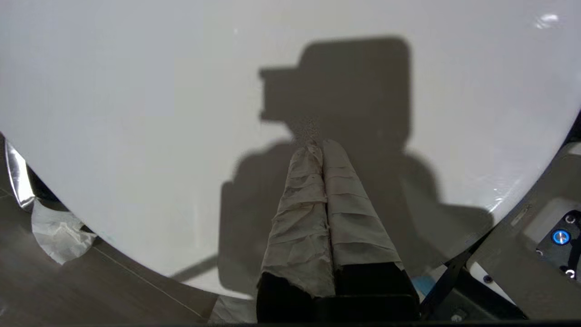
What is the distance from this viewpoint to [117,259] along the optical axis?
2.059 feet
